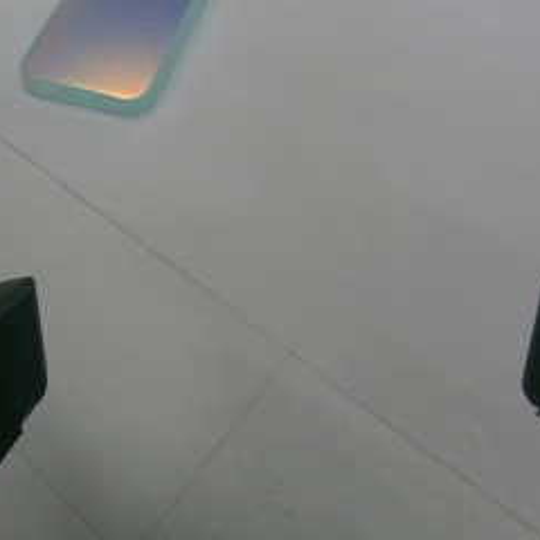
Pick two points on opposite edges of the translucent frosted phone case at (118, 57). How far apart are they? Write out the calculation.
Actual span ≈ 8.2 cm
Opposite edges: (25, 57), (176, 57)
Apparent span = 176 - 25 = 151 px
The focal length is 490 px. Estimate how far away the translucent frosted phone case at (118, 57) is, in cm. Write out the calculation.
Depth = focal length · actual span / apparent span = 490 · 8.2 / 151 = 26.6 cm
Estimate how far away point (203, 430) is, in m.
0.181
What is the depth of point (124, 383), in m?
0.190
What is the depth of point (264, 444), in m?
0.177
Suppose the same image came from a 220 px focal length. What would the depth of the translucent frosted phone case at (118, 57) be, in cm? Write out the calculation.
Depth = focal length · actual span / apparent span = 220 · 8.2 / 151 = 11.9 cm
